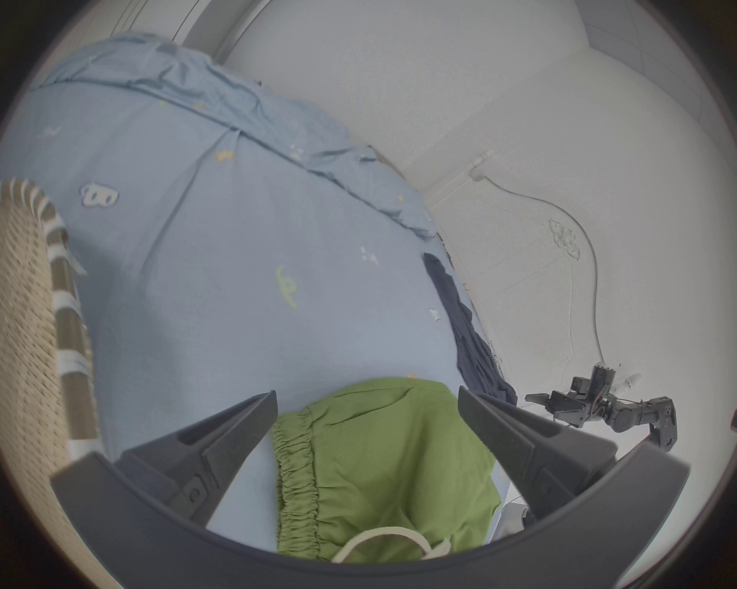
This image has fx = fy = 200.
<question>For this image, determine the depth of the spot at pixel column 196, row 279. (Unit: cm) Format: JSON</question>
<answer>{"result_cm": 13.8}</answer>
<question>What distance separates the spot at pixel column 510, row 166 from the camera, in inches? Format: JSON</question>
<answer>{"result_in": 33.6}</answer>
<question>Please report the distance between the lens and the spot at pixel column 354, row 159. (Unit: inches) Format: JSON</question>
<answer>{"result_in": 19.2}</answer>
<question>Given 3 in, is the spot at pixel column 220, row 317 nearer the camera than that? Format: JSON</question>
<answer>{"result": false}</answer>
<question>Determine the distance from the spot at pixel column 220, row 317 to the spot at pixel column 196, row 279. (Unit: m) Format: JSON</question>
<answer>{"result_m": 0.040}</answer>
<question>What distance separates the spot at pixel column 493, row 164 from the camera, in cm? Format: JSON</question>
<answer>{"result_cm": 92.7}</answer>
